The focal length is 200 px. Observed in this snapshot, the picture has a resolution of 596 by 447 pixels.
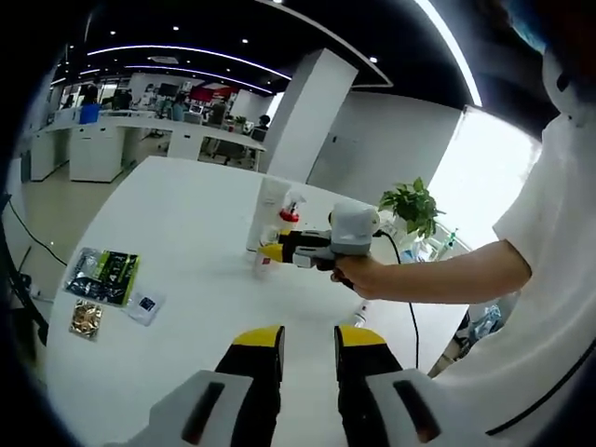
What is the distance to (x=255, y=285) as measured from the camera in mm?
367

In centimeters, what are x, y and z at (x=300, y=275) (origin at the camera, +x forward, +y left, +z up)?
(45.3, 1.6, -9.0)

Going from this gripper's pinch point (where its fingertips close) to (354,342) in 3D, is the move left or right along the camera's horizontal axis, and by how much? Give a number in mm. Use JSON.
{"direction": "right", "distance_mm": 26}

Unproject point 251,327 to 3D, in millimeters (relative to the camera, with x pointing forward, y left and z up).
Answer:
(284, 89, -146)

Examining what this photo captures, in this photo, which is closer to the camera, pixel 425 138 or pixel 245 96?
pixel 425 138

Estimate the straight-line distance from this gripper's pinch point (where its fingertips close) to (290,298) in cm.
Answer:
26.5

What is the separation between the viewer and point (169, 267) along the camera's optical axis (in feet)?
0.982

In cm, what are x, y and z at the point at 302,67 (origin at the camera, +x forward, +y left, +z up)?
(219.0, 7.4, 259.2)

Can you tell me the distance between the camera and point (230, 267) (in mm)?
378

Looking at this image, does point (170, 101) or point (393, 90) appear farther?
point (170, 101)

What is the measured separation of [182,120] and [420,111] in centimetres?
400.4

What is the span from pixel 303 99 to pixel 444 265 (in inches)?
108.63

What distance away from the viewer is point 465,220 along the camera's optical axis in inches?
68.48

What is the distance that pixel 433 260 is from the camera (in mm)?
1087

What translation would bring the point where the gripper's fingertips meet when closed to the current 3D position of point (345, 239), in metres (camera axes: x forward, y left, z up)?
(0.166, -0.059, 0.045)

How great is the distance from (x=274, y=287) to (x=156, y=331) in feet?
0.800

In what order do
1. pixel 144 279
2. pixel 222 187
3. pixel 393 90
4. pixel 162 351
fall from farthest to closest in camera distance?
pixel 393 90, pixel 222 187, pixel 144 279, pixel 162 351

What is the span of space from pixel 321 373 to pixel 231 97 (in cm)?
698.8

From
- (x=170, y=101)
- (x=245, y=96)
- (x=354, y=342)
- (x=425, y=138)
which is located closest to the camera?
(x=354, y=342)

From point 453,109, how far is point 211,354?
3.221m

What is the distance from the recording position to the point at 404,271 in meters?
0.282

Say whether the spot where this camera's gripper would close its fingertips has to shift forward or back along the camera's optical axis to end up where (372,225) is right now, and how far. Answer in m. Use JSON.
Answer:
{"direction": "forward", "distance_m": 0.144}

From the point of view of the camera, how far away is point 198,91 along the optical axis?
3112 millimetres

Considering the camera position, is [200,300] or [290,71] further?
[290,71]

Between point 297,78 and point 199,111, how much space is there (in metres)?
2.683

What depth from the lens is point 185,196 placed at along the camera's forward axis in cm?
53.1

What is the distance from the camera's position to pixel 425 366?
31.4cm
